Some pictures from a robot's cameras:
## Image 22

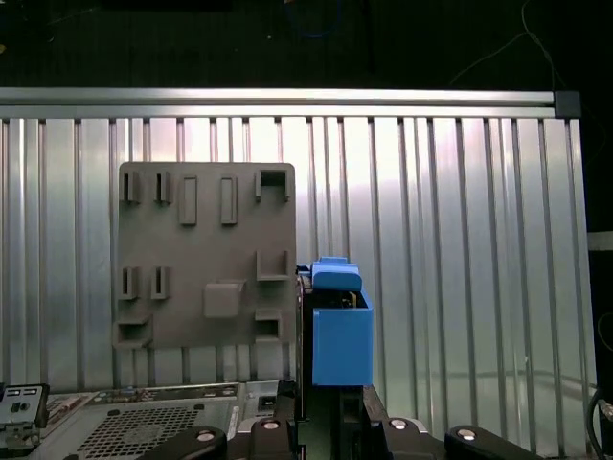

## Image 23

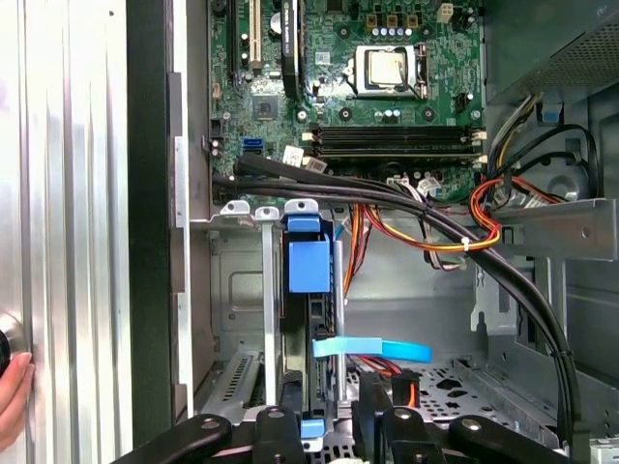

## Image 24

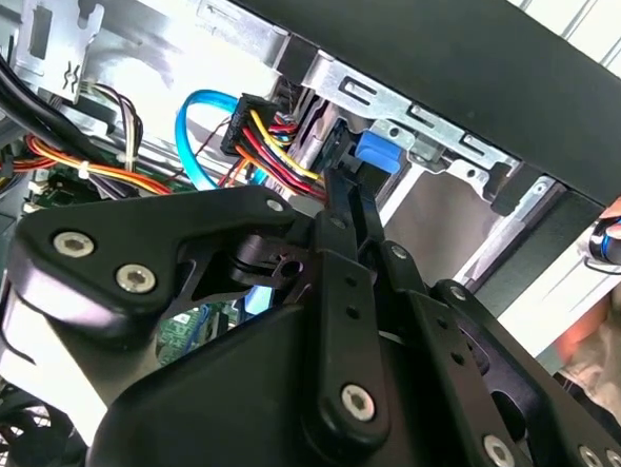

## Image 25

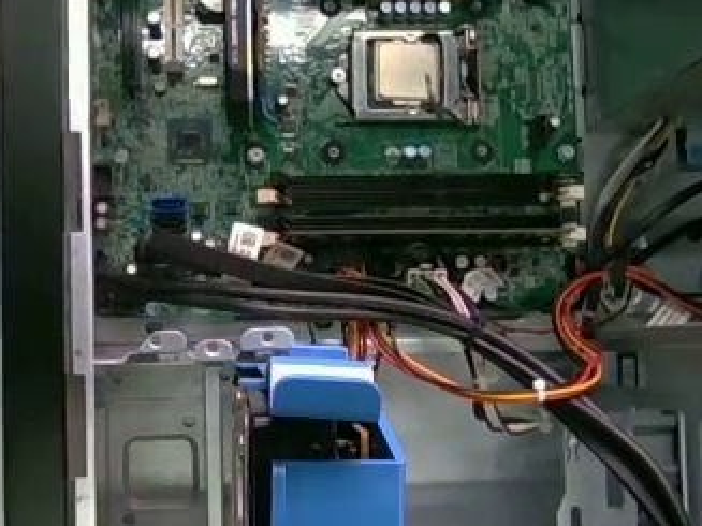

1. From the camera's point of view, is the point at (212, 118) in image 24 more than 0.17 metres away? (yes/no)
yes
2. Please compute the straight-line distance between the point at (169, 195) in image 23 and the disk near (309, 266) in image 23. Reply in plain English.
Roughly 0.076 metres.
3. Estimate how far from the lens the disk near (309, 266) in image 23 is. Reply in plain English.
It's about 0.196 metres away.
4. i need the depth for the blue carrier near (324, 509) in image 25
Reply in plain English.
Roughly 0.118 metres from the viewpoint.
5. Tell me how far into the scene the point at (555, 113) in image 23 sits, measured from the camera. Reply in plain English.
0.355 metres, roughly.
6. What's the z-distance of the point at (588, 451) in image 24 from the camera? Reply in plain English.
About 0.078 metres.
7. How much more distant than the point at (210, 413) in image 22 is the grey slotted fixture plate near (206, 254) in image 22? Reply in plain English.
Roughly 0.087 metres farther from the camera.
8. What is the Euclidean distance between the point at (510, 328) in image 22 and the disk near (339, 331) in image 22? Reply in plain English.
My estimate is 0.465 metres.
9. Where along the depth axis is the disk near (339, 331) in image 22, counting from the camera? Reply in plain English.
Its depth is about 0.118 metres.
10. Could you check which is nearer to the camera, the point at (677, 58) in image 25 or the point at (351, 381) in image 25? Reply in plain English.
That's the point at (351, 381) in image 25.
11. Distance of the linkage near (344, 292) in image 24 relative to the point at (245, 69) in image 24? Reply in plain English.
approx 0.236 metres
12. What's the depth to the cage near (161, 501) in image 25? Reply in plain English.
Approximately 0.409 metres.
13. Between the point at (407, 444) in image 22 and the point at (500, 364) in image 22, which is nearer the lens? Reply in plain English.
The closer one is the point at (407, 444) in image 22.
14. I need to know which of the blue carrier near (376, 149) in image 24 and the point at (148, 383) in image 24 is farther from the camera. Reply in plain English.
The blue carrier near (376, 149) in image 24.
